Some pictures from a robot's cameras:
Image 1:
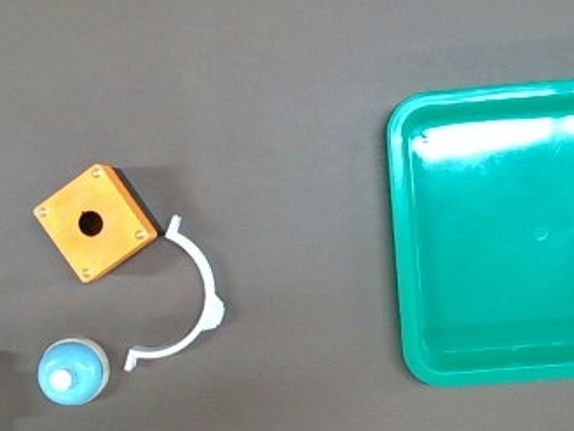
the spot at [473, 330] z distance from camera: 62.4cm
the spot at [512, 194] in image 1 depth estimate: 62.1cm
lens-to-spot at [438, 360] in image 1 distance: 61.1cm
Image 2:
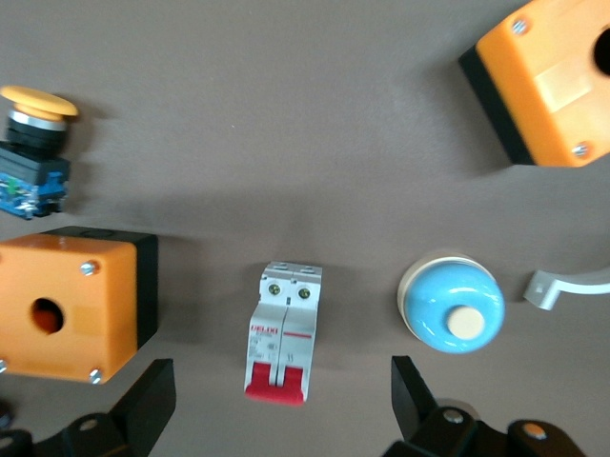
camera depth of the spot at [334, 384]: 27.2cm
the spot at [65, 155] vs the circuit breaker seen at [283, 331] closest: the circuit breaker seen at [283, 331]
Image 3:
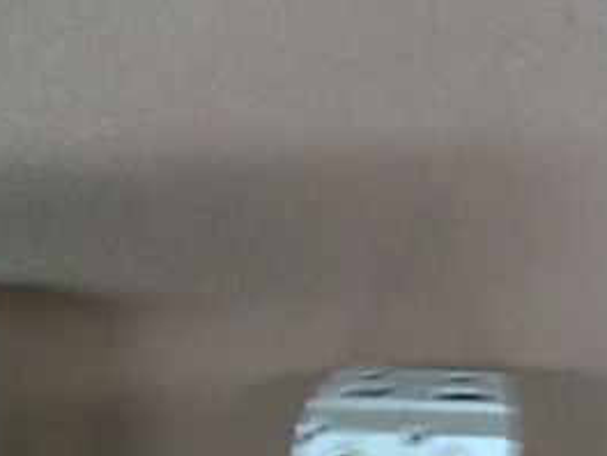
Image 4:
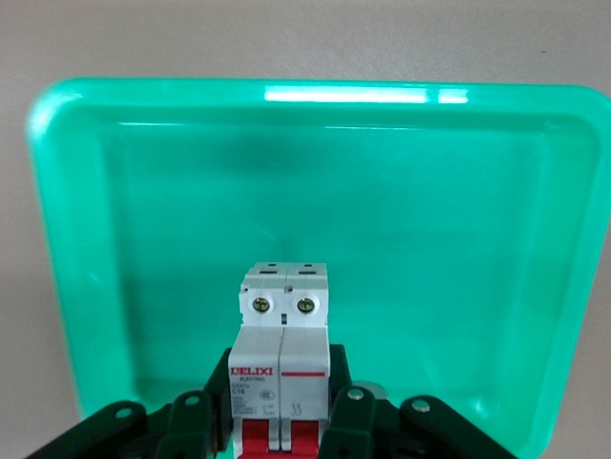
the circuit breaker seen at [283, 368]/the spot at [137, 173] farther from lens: the spot at [137, 173]
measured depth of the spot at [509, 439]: 26.5cm
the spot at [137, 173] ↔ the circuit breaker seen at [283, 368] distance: 17.3cm
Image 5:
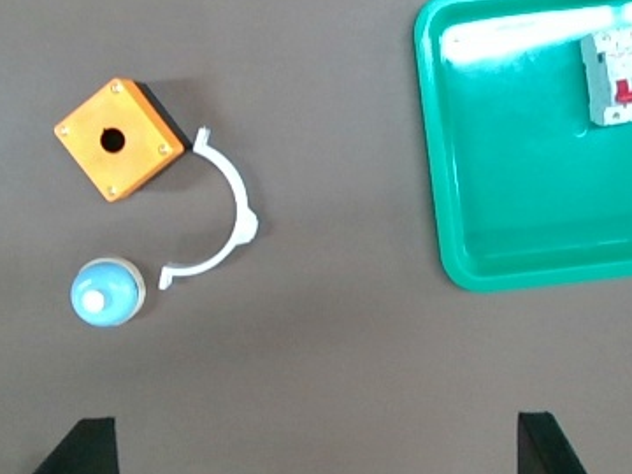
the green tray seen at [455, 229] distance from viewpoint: 59.0cm
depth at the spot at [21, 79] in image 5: 63.6cm
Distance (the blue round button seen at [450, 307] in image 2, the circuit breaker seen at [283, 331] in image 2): 9.9cm
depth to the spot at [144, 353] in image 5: 67.3cm
